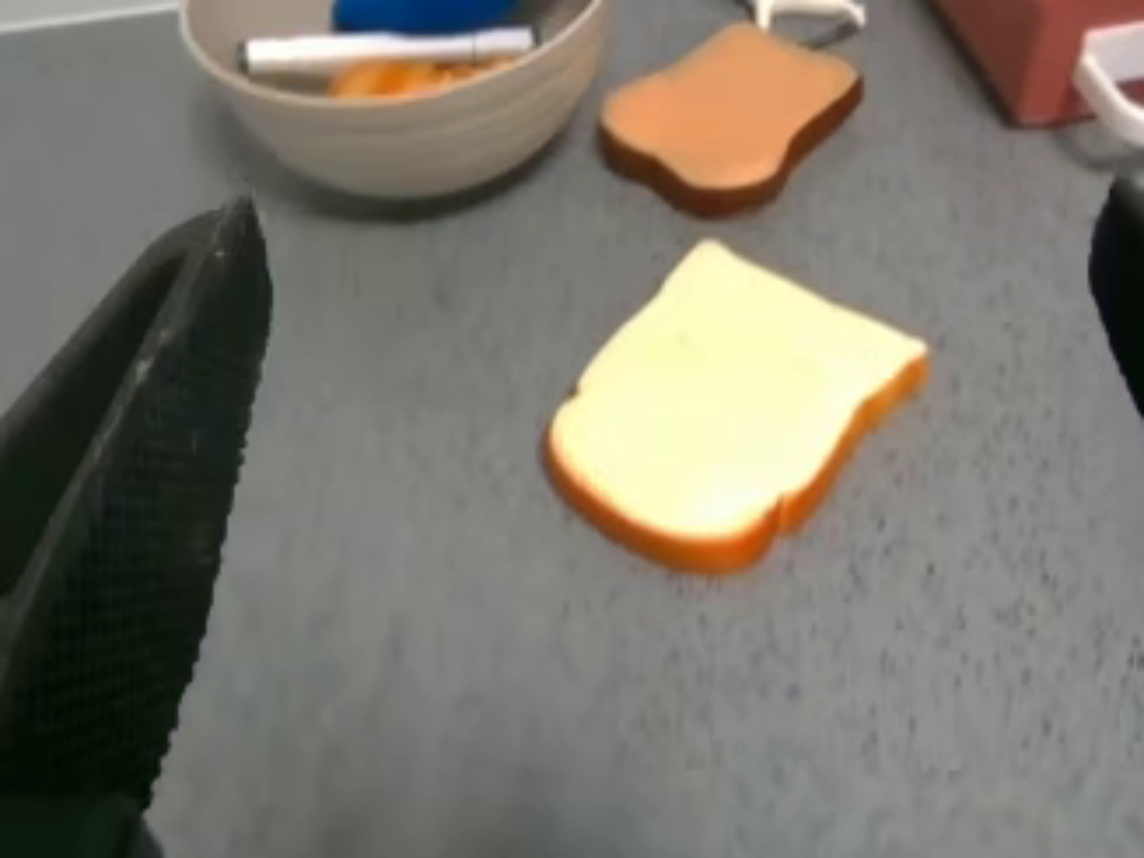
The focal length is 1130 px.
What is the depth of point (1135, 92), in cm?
55.1
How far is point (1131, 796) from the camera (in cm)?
34.0
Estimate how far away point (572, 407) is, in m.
0.43
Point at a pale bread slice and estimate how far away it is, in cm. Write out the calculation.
Position in the image: (732, 407)
Opposite edges: (629, 320), (827, 492)
Span in the image = √((827 - 629)² + (492 - 320)²) = 262 px
Physical span ≈ 10.4 cm
Distance = focal length × physical span / span in the image = 1130 × 10.4 / 262 = 44.9 cm
